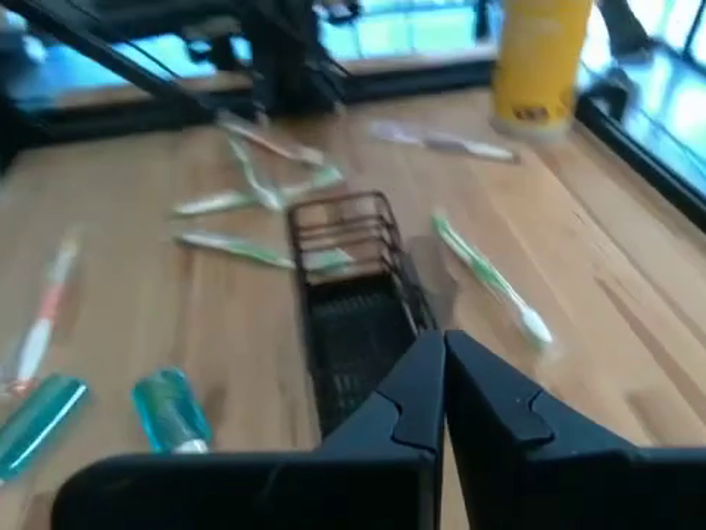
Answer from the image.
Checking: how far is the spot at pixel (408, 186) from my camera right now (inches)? 20.8 in
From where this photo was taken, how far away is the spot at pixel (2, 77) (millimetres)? 604 mm
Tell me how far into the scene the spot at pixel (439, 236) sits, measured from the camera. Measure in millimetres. 464 mm
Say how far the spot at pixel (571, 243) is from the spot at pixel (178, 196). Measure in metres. 0.420 m
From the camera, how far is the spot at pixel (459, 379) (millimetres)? 81 mm
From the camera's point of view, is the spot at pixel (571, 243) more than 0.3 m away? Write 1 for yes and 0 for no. 1
